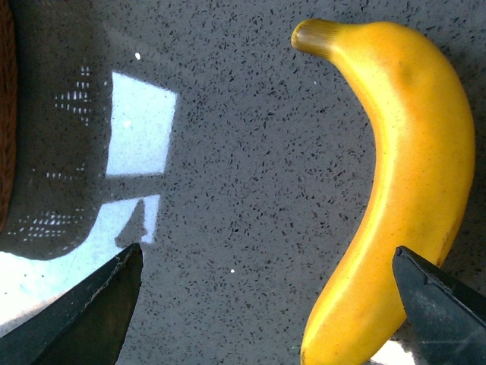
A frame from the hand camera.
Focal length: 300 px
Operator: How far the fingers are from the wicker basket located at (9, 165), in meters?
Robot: 0.27
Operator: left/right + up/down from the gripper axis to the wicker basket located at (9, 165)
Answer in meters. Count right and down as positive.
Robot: -0.21, 0.05
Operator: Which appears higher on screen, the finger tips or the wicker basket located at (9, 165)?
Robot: the wicker basket located at (9, 165)
